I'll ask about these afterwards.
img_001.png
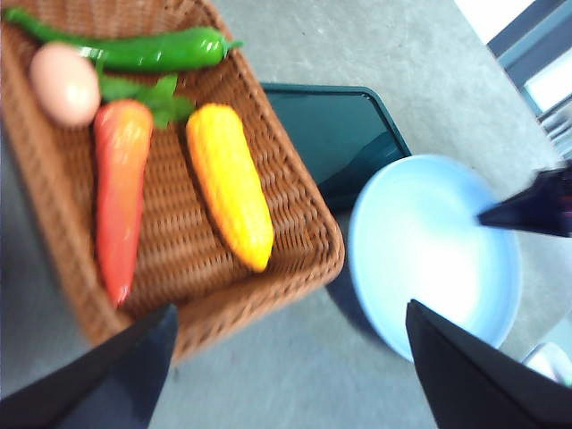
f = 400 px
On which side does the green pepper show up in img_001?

left

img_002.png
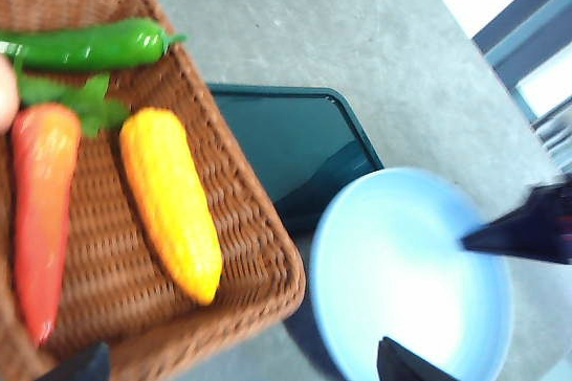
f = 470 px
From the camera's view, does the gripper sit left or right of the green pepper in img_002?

right

